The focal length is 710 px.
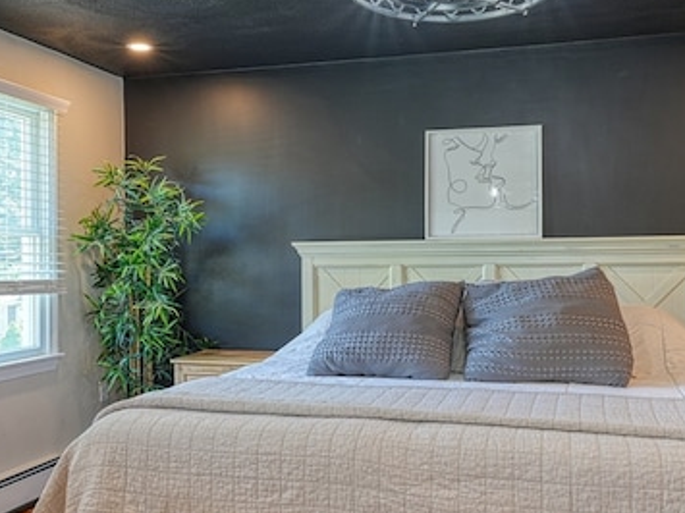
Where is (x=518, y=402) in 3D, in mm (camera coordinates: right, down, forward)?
(560, 464, 2243)

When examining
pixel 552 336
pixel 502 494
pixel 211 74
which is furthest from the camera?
pixel 211 74

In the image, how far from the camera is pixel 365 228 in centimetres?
403

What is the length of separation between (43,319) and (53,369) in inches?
10.9

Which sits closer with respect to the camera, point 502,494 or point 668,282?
point 502,494

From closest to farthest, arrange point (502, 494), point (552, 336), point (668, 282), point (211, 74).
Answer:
point (502, 494) → point (552, 336) → point (668, 282) → point (211, 74)

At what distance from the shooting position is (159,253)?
3864mm

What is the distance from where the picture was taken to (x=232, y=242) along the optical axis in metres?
4.26

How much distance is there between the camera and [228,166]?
14.0 feet

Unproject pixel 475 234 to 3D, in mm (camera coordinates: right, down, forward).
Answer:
(723, -120, 3830)

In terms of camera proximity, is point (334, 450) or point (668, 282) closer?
point (334, 450)

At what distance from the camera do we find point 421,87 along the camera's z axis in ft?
12.9

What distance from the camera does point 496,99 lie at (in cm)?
382

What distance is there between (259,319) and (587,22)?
2392 millimetres

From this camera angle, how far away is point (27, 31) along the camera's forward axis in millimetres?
3506

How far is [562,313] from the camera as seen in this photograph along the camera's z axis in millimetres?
2803

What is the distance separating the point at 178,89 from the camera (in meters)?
4.35

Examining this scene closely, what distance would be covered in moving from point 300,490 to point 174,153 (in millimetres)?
2897

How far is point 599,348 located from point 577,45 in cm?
178

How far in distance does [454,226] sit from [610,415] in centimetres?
193

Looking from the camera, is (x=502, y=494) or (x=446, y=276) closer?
(x=502, y=494)

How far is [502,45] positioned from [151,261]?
2205 millimetres

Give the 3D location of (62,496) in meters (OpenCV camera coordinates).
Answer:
(-0.87, 0.75, 2.19)
